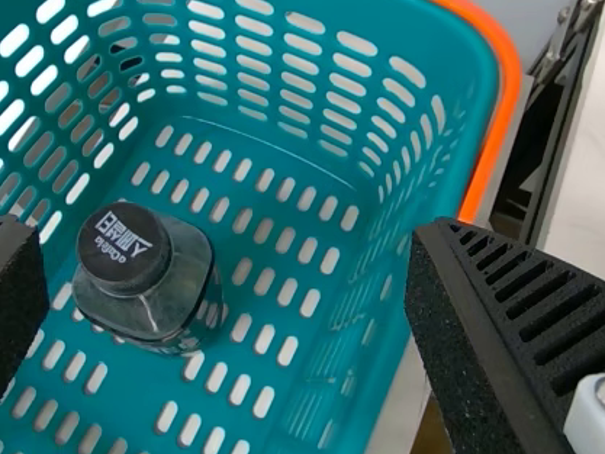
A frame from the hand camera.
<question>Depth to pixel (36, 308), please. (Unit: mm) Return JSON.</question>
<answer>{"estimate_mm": 112}</answer>
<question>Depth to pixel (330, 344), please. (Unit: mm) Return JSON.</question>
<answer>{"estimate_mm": 339}</answer>
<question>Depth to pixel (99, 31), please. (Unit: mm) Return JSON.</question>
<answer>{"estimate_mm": 351}</answer>
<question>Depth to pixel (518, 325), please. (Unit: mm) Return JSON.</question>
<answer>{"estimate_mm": 89}</answer>
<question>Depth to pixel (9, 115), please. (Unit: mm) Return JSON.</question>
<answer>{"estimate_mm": 315}</answer>
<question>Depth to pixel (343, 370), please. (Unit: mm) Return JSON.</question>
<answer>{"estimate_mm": 257}</answer>
